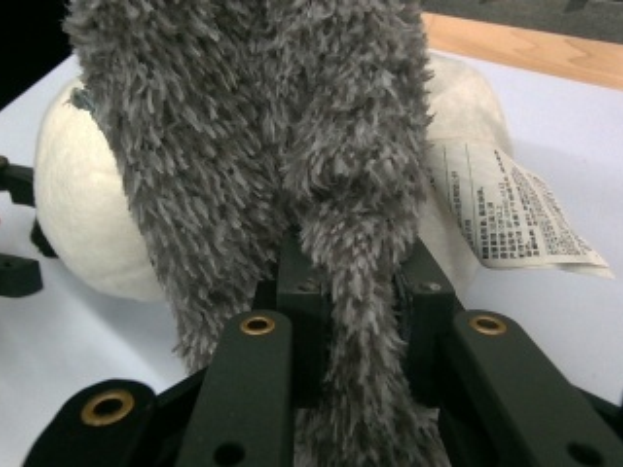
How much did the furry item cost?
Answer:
The photo can't tell me that.
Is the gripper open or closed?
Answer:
Closed on the grey fabric.
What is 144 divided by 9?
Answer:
144 divided by 9 is 16.
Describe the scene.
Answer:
A black gripper is holding a piece of shaggy grey fabric above a white surface. Behind the fabric are rounded cream-coloured soft shapes, with a printed tag on the right. A light wooden edge is visible at the top right.
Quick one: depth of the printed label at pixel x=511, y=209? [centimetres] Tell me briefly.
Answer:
I'd say 13.4 centimetres.
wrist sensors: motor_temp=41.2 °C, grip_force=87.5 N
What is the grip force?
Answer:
87.5 N.
